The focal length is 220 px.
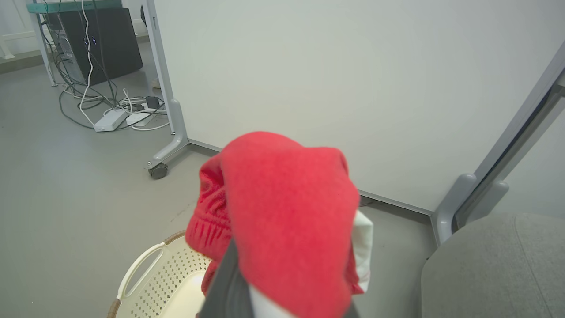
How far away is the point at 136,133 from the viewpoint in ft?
3.38

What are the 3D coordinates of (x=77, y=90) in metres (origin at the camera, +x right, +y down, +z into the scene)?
(-1.331, -0.436, 1.360)

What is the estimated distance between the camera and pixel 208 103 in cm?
73.8

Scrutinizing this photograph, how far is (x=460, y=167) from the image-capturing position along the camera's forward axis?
541 mm

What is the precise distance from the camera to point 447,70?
44.4 cm

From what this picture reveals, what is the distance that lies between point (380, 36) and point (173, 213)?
2.421 ft

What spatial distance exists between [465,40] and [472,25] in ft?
0.09

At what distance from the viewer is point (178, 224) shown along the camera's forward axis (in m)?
0.65

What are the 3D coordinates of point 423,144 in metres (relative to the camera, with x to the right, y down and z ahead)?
(0.368, -0.032, 0.547)

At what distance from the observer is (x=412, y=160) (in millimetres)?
581

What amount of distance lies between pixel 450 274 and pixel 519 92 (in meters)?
0.40

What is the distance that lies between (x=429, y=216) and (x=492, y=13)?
1.991 feet

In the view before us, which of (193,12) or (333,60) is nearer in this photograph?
(333,60)

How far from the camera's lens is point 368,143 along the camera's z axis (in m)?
0.60

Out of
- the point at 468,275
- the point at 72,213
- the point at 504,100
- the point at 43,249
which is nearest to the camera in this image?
the point at 468,275

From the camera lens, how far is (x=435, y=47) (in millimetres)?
431

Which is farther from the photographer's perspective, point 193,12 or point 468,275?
point 193,12

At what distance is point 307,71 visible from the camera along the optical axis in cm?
55.6

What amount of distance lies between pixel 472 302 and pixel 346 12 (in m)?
0.56

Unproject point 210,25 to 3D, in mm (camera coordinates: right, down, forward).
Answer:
(-193, -362, 584)

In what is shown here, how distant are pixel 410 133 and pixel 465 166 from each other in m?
0.17

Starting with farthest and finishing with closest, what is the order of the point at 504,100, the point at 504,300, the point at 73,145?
the point at 73,145
the point at 504,100
the point at 504,300

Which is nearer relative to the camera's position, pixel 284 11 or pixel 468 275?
pixel 468 275
